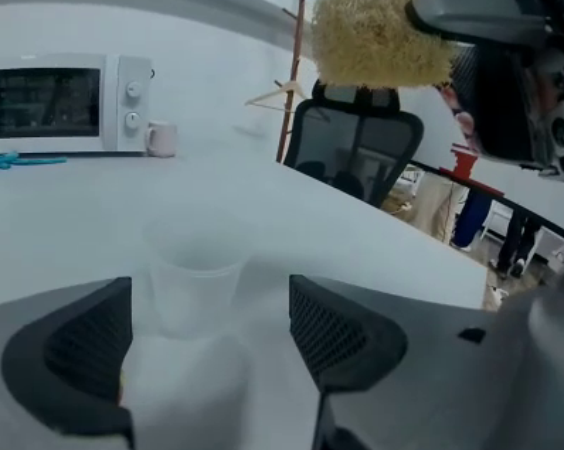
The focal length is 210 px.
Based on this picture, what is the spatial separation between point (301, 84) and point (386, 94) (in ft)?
2.469

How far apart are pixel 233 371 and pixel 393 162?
726 millimetres

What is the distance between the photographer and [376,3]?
8.5 centimetres

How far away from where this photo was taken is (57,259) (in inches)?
5.15

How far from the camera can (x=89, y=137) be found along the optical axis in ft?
1.071

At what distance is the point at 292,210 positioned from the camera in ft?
1.238

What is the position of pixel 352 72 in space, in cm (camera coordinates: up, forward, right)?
(8.8, 11.2, 4.8)

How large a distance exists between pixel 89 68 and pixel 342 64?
51.2 centimetres

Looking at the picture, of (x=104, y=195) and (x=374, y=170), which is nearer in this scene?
(x=104, y=195)

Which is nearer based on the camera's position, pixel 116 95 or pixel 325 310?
pixel 325 310

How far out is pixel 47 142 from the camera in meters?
0.262

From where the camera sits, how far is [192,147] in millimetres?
659

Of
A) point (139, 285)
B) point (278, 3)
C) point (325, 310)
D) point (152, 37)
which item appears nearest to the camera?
point (325, 310)

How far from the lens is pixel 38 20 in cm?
21.1

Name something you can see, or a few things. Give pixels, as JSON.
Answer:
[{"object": "upright cup", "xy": [189, 287]}]

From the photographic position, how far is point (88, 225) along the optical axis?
0.184 metres

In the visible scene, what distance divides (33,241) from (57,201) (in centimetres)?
9.9

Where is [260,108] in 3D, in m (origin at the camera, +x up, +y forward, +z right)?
(0.661, 1.104, -0.097)
